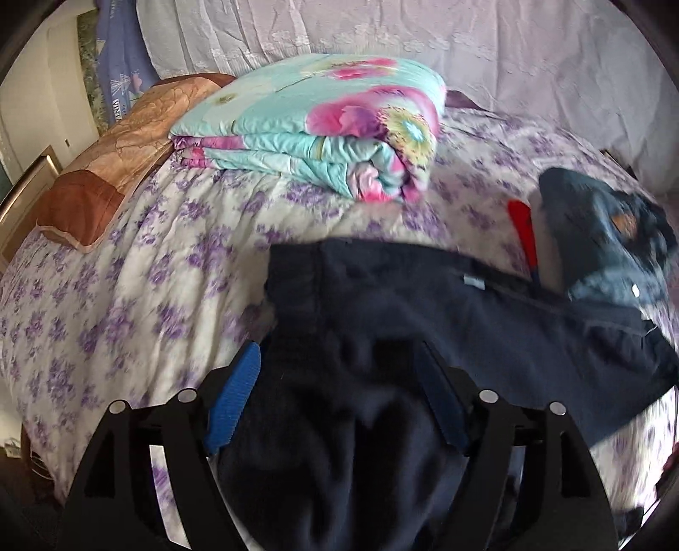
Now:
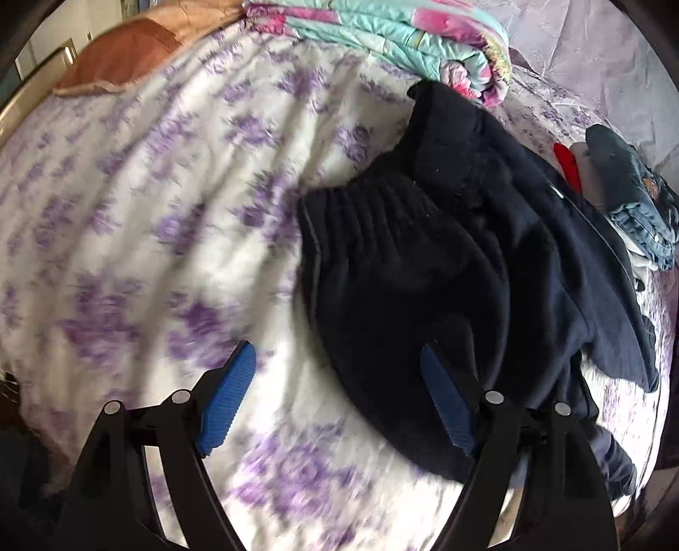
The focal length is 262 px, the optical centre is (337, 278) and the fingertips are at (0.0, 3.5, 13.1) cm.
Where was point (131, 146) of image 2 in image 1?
[97, 329]
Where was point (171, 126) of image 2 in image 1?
[119, 314]
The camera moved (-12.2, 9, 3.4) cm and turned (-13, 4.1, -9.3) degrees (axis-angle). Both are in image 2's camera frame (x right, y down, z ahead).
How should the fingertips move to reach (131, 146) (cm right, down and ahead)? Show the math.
Match in image 1: (97, 329)
Lens distortion: too large to triangulate
Depth: about 16.0 cm
Right of the camera: about -19.0 cm
Down from the camera: about -12.2 cm
From the fingertips = (right, down, depth) - fingertips = (-19.0, -12.2, 16.0) - (0.0, 3.5, 13.1) = (-19.0, -15.7, 2.9) cm
If I closed now, would that point be between the fingertips? no
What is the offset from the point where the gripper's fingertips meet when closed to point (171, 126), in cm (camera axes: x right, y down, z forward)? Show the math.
Match in image 1: (119, 314)
Lens distortion: too large to triangulate
Depth: about 17.5 cm
Right of the camera: about -15.4 cm
Down from the camera: about -14.2 cm
From the fingertips = (right, down, depth) - fingertips = (-15.4, -14.2, 17.5) - (0.0, 3.5, 13.1) = (-15.4, -17.7, 4.4) cm
If I closed now, would that point be between the fingertips? no
